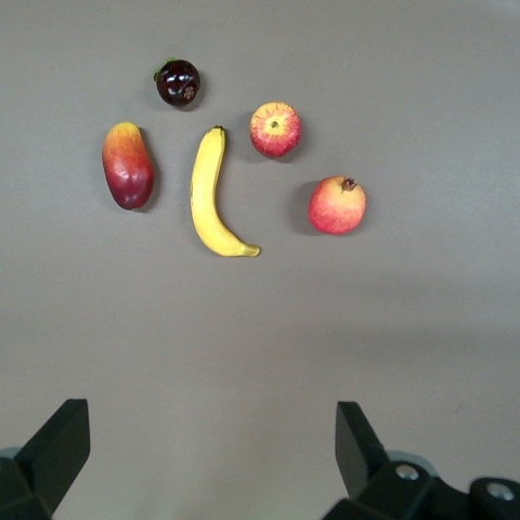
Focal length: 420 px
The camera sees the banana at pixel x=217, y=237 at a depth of 0.60 m.
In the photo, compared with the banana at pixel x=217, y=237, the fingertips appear lower.
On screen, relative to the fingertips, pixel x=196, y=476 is lower.
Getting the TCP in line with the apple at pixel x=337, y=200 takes 0.14 m to the right and 0.11 m up.
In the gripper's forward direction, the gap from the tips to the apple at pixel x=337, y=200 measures 0.39 m.
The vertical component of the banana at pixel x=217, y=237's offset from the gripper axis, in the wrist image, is 0.06 m up.
